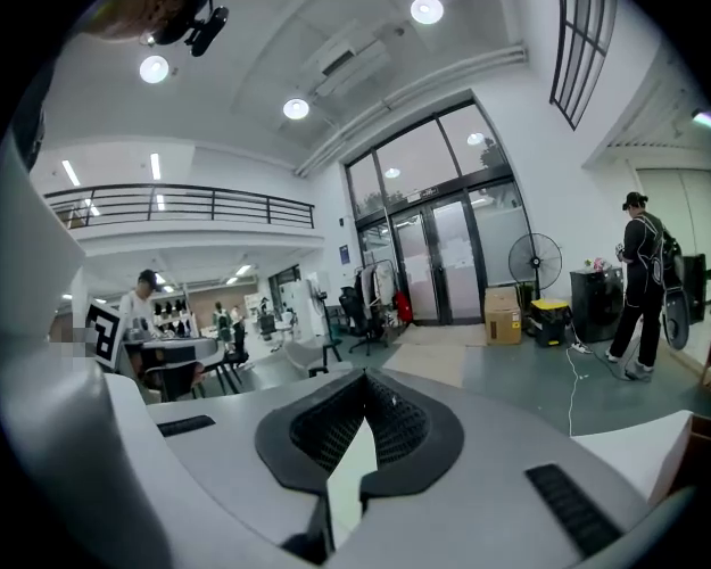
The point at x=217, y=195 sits 2.9 metres from the camera.
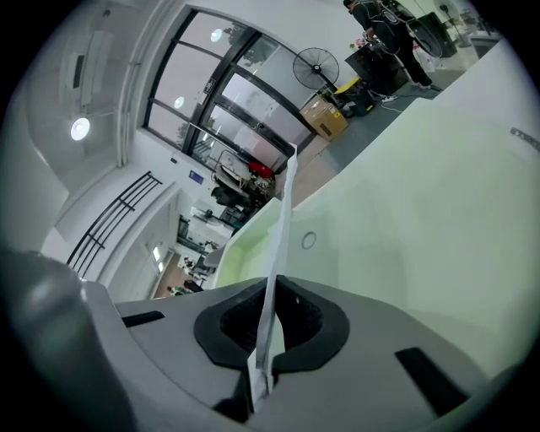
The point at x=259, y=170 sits 2.8 metres from the camera.
